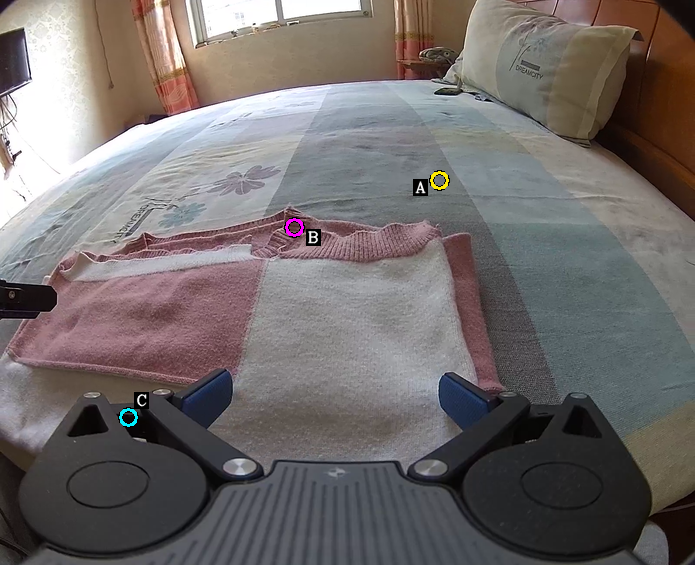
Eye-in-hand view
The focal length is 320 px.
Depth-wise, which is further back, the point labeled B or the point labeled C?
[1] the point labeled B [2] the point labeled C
[1] the point labeled B
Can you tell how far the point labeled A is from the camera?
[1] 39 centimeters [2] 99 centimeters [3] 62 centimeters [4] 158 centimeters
[1] 39 centimeters
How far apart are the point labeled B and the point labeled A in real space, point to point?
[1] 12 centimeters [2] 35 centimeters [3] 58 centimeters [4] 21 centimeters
[4] 21 centimeters
